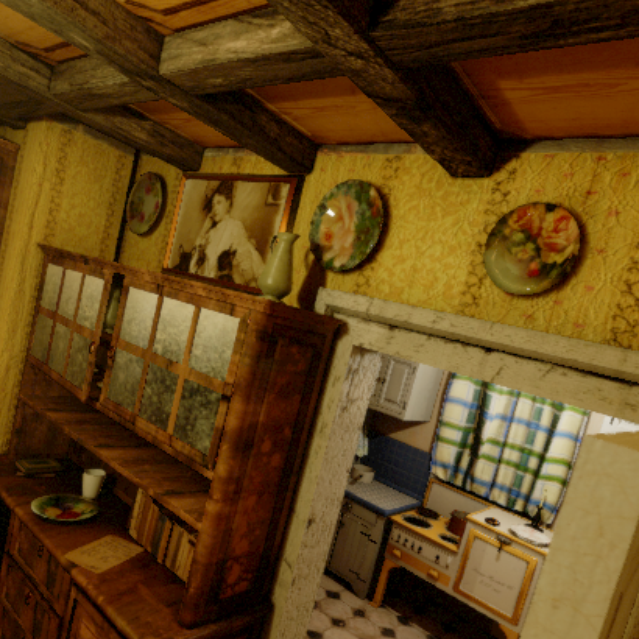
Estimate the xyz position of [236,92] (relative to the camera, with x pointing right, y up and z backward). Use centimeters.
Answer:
(-30, 81, -198)

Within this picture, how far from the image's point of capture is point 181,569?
6.72ft

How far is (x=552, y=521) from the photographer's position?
12.2 ft

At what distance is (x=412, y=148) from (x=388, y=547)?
316 centimetres

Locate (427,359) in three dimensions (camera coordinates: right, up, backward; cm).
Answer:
(39, -15, -177)

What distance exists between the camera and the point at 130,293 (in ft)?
7.49

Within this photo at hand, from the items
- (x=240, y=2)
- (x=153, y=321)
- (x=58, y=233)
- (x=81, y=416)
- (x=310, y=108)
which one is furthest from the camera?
(x=58, y=233)

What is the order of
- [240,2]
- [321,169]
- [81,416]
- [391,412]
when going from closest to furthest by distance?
[240,2]
[321,169]
[81,416]
[391,412]

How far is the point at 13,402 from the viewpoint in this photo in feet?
9.61

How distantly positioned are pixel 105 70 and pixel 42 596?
2.17 m

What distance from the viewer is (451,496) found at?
4.23 metres

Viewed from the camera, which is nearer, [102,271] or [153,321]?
[153,321]

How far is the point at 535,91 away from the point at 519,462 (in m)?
3.22

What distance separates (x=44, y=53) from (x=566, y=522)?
8.18 feet

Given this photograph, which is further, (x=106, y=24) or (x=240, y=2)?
(x=106, y=24)

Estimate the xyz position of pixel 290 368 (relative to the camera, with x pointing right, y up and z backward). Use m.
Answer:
(-0.11, -0.20, -1.88)

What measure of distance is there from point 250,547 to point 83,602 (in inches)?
27.6

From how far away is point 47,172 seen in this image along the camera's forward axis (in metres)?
2.91

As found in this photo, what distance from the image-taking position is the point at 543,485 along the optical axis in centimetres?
372

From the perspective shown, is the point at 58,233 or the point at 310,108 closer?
the point at 310,108

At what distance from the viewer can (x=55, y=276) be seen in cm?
275

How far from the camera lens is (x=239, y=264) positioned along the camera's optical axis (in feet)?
8.32

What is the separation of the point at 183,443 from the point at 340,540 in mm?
2802
